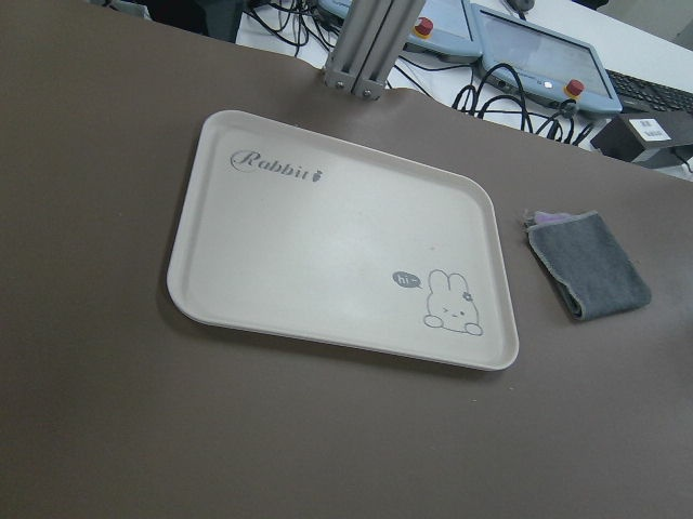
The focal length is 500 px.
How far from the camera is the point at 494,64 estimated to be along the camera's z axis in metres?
0.86

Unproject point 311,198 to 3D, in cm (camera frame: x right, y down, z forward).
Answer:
(-3.4, -6.0, 47.4)

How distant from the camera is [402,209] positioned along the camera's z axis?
1.667ft

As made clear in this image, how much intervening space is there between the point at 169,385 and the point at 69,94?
0.28 meters

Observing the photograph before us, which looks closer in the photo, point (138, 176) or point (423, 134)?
point (138, 176)

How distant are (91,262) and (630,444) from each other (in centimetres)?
48.7

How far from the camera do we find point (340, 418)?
0.38 m

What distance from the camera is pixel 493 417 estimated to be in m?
0.42

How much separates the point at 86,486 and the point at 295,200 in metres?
0.28

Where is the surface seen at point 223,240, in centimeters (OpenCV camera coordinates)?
(-10.2, -1.8, 41.8)

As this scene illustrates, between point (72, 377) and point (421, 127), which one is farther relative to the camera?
point (421, 127)

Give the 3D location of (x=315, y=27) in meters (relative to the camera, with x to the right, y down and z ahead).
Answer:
(-0.050, -0.374, 0.800)

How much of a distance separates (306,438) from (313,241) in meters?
0.17

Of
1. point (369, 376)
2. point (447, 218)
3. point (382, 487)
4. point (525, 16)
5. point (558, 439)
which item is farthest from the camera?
point (525, 16)

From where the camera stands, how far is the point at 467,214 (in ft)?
1.76

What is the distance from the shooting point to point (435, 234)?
507 mm

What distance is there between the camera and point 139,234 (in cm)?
39.6

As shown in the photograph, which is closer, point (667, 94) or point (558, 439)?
point (558, 439)

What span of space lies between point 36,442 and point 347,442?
7.89 inches

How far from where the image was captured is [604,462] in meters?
0.44

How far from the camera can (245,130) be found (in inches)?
19.20

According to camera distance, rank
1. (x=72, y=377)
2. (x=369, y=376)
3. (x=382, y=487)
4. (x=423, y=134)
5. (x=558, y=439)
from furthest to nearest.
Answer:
(x=423, y=134)
(x=558, y=439)
(x=369, y=376)
(x=382, y=487)
(x=72, y=377)

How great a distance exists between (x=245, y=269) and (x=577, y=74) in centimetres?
84.3
